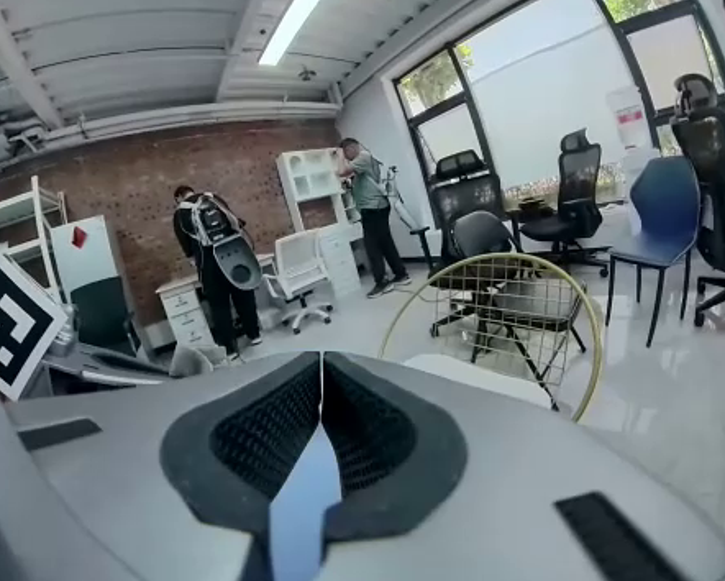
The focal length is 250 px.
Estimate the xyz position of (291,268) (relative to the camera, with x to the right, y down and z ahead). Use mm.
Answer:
(-638, -187, 2171)

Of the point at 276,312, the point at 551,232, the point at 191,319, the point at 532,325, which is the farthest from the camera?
the point at 276,312

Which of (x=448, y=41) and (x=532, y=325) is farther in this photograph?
(x=448, y=41)

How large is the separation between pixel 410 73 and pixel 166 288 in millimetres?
3797

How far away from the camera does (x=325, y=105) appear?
9.127 ft

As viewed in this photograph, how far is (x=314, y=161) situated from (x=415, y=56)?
187.6 cm

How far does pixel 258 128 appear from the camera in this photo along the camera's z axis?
2614 mm

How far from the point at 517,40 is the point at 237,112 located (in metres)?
3.22

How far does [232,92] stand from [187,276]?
2.38 metres

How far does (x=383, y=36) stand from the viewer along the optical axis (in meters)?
1.99

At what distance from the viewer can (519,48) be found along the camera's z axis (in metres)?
1.58

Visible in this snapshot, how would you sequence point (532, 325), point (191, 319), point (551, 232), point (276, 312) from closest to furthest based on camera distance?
point (532, 325) < point (551, 232) < point (191, 319) < point (276, 312)

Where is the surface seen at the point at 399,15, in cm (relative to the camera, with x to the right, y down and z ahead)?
(53.4, -281.8, 164.9)

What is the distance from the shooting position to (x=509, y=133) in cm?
214.7

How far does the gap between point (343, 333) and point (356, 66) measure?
336.8 centimetres

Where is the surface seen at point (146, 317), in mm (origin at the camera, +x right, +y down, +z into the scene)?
(-2275, 415, 2134)

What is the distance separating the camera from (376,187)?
235.7 centimetres

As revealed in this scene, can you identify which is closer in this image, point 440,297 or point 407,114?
point 440,297

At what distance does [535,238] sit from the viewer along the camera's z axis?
1.72 meters

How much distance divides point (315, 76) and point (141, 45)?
7.261 feet

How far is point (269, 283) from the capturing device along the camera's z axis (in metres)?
2.29

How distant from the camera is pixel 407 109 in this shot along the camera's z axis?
2.76 m
